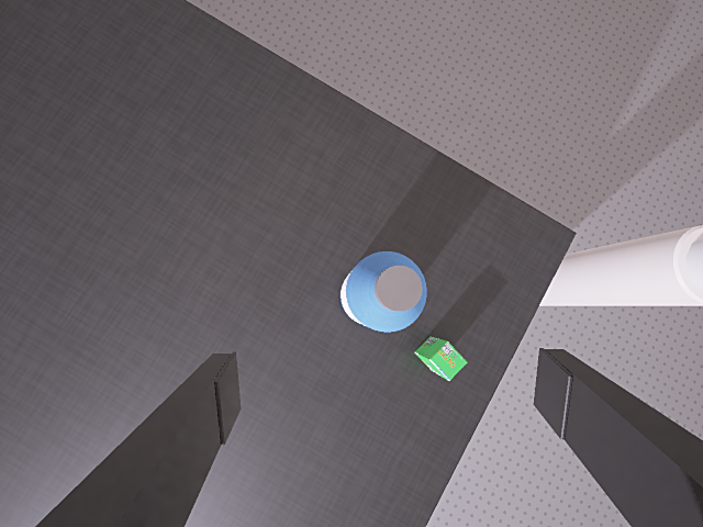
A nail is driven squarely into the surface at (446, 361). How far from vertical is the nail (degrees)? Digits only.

0

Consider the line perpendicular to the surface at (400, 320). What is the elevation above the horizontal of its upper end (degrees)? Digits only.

29

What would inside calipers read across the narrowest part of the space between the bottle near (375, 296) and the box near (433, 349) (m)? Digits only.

0.045

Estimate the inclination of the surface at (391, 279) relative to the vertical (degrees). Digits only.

90

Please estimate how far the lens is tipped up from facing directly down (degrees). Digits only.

7

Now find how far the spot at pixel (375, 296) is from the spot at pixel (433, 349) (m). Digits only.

0.131

